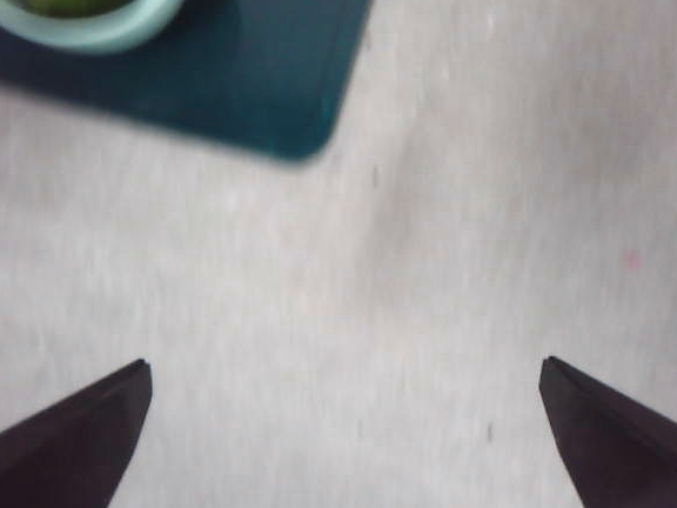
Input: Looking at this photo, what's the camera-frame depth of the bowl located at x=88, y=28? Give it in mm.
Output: Depth: 267 mm.
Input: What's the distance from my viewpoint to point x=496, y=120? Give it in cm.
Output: Approximately 32.0 cm.
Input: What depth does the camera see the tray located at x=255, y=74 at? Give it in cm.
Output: The depth is 31.6 cm.
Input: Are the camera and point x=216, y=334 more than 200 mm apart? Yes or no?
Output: yes
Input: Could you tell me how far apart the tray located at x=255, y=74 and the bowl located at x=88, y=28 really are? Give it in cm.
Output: Just about 9.0 cm.
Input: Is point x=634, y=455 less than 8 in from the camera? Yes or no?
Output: yes
